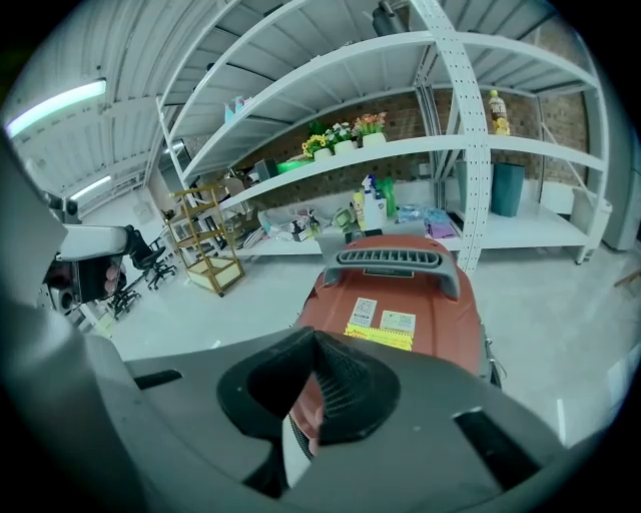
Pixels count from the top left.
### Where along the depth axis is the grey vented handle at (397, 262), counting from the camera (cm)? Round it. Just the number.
13

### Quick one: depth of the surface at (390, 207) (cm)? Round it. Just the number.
92

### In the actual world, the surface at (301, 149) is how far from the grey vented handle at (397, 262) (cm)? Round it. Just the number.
143

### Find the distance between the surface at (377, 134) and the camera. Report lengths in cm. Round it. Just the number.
62

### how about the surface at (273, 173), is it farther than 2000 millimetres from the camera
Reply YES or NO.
NO

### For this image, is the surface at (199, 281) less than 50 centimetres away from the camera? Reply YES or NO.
NO

